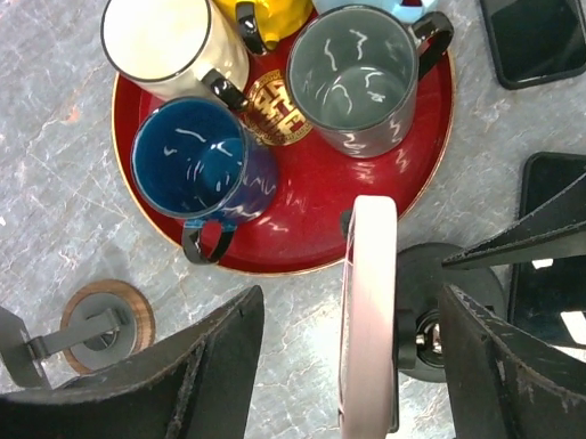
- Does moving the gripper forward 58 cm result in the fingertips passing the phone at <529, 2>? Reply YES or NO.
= YES
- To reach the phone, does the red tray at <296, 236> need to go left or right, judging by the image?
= right
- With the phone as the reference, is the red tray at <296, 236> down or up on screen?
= down
